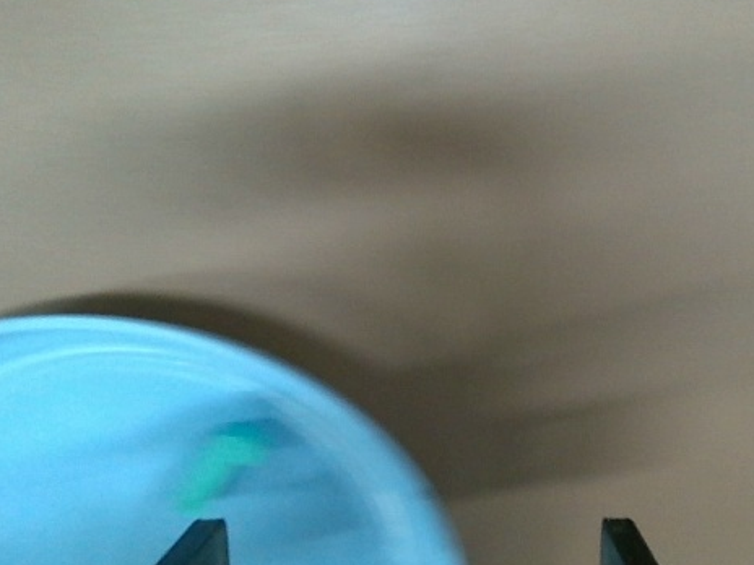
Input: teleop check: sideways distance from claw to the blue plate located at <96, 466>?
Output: From here, 98 millimetres left.
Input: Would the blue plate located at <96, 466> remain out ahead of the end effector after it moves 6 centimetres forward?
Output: no
